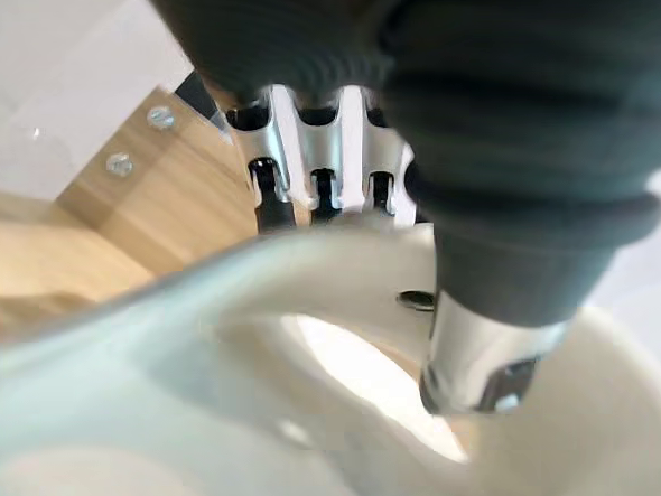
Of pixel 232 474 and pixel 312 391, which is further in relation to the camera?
pixel 312 391

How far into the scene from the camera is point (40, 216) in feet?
0.35

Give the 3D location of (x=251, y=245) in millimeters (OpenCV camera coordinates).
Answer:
(-26, -1, 112)

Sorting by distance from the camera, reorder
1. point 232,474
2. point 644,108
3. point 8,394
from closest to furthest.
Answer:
1. point 644,108
2. point 8,394
3. point 232,474

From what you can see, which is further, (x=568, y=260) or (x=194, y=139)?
(x=194, y=139)

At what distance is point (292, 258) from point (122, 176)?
7.4 centimetres

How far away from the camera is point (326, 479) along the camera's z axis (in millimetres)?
106

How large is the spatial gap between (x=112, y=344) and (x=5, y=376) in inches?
0.87

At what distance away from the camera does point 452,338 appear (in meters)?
0.07

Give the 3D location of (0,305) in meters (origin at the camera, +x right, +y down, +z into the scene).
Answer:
(-0.075, 0.013, 0.077)

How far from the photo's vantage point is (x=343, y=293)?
10.4cm

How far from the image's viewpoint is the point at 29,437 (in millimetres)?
71

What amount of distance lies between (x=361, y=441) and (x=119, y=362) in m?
0.10

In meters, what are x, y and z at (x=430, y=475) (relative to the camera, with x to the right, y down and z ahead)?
(0.042, 0.096, 0.136)

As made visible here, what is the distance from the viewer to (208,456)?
0.322 ft

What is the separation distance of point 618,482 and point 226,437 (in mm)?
131

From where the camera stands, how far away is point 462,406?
0.08m

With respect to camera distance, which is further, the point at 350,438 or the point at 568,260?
the point at 350,438

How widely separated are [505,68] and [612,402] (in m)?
0.12

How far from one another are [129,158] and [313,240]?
0.08m

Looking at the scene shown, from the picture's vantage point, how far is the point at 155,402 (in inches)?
3.67

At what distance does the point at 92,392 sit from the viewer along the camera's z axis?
0.270 feet

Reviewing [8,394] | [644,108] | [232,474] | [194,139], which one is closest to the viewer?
[644,108]
